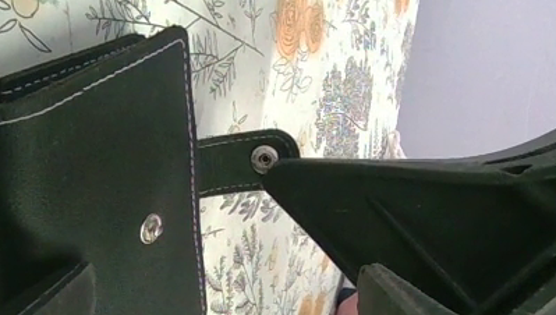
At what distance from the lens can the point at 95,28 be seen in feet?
0.52

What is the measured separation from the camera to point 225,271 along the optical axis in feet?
0.88

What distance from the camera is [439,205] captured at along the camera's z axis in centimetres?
19.6

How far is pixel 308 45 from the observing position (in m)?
0.33

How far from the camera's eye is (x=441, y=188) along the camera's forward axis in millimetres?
196

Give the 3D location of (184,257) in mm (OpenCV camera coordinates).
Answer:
(-30, 32, 187)

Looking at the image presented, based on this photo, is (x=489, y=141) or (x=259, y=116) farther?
(x=489, y=141)

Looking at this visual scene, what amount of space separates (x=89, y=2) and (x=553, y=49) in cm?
60.6

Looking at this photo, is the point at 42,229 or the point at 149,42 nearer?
the point at 42,229

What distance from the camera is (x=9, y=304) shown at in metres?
0.11

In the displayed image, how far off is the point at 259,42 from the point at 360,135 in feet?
0.78

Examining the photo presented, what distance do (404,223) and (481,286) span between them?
0.03 m

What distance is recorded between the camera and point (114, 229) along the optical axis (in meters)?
0.15

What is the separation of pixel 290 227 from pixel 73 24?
0.741 feet

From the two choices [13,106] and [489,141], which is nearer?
[13,106]

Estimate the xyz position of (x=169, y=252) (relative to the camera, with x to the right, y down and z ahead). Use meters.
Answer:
(-0.033, 0.029, 0.178)

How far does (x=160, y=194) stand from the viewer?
0.17m
